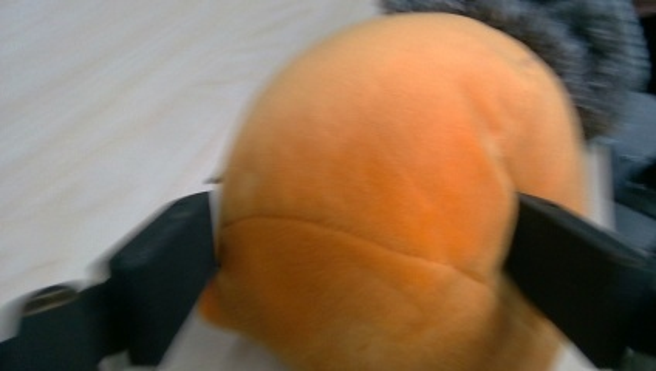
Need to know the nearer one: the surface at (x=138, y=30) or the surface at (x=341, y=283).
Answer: the surface at (x=341, y=283)
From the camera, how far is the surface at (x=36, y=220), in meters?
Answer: 0.144 m
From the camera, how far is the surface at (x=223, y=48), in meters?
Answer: 0.224 m
